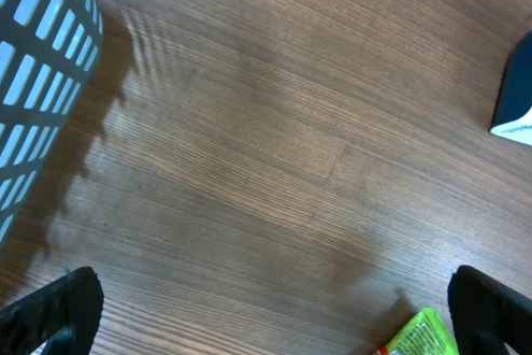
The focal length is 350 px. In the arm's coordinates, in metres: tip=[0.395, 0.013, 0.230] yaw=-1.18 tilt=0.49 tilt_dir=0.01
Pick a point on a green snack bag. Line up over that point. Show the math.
Green snack bag: pixel (422, 338)
Going straight down, the gripper lands at: (226, 196)
Error right in the picture: about 0.201 m
Error up in the picture: about -0.147 m
Picture right, in the arm's axes = (cos(yaw), sin(yaw)) = (cos(-1.18), sin(-1.18)) = (0.381, -0.925)
Picture up, in the arm's axes = (-sin(yaw), cos(yaw)) = (0.925, 0.381)
Move = error right * picture right + error up * picture up = 0.201 * (0.381, -0.925) + (-0.147) * (0.925, 0.381) = (-0.059, -0.242) m
New position = tip + move = (0.395, 0.013) + (-0.059, -0.242) = (0.336, -0.229) m
Distance to move = sqrt((-0.059)^2 + (-0.242)^2) = 0.249 m
Lined up before the move (within 0.02 m)? 0.249 >= 0.02, so no
